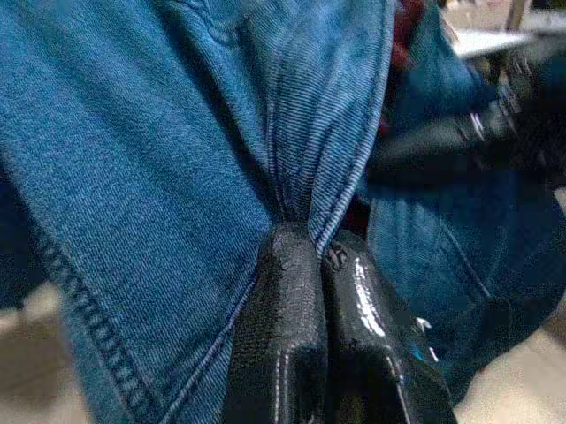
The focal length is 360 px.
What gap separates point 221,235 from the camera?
0.098 meters

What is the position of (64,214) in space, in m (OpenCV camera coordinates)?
(-0.052, 0.000, 0.084)

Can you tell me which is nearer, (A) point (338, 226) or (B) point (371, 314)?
(B) point (371, 314)

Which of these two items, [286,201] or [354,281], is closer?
[354,281]

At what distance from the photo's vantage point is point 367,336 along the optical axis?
6.0cm

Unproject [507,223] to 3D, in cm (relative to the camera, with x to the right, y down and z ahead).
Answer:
(9.1, 0.4, 14.6)

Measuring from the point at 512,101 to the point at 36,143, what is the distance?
163 mm

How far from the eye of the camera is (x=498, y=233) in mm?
147

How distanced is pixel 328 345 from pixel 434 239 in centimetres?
9.9

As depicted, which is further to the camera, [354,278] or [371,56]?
[371,56]

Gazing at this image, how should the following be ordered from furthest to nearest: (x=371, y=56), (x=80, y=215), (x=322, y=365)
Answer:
(x=371, y=56)
(x=80, y=215)
(x=322, y=365)

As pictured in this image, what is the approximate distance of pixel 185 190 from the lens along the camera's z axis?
0.323ft

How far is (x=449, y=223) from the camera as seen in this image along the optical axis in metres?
0.149

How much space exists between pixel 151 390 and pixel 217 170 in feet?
0.191

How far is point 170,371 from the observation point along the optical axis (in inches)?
3.26

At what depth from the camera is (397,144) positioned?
0.492 ft

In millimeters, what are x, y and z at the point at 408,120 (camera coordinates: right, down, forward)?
(51, -38, 149)

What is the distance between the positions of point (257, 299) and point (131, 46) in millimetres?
88

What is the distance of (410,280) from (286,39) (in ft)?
0.319

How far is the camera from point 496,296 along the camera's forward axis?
14.8cm

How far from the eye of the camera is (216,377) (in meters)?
0.084

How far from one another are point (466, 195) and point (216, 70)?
0.362 ft

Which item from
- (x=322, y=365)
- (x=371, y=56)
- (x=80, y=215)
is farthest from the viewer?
(x=371, y=56)
